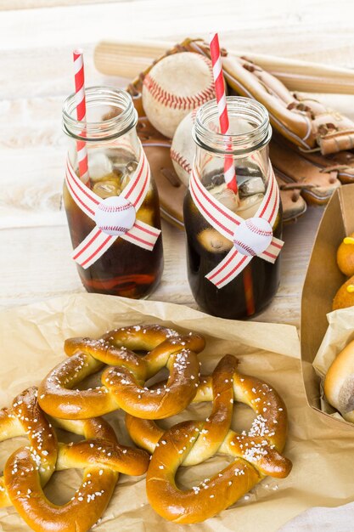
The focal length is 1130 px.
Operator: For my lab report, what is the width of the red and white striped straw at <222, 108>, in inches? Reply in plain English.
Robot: A grasp on the red and white striped straw at <222, 108> requires a jaw opening of about 0.2 in.
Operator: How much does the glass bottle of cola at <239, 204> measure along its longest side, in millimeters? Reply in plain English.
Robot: The maximum extent of the glass bottle of cola at <239, 204> is roughly 145 mm.
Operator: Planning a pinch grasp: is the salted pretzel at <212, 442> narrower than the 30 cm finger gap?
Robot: yes
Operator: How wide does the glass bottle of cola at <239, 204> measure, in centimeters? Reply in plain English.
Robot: The breadth of the glass bottle of cola at <239, 204> is about 6.4 cm.
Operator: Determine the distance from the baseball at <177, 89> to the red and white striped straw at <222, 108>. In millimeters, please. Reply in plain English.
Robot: The Euclidean distance from the baseball at <177, 89> to the red and white striped straw at <222, 108> measures 186 mm.
